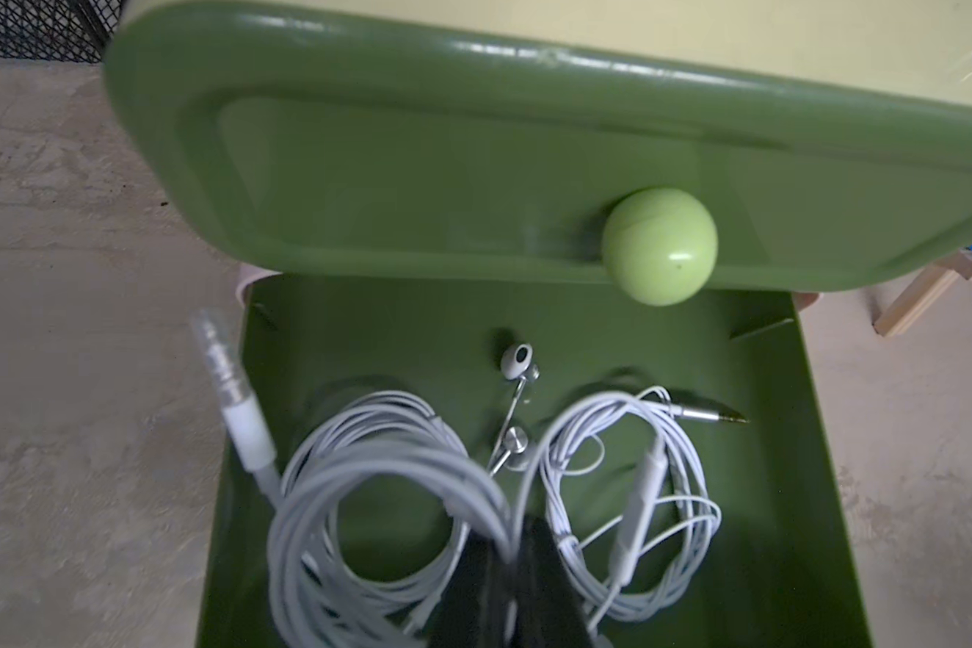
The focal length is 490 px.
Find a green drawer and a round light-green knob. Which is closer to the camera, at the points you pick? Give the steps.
Green drawer: at (759, 645), depth ≈ 18.0 cm
Round light-green knob: at (661, 231), depth ≈ 9.7 cm
Comparison: 9.7 < 18.0
Closer to the camera: round light-green knob
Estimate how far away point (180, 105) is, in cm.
7.3
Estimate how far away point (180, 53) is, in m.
0.067
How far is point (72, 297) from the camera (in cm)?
25.1
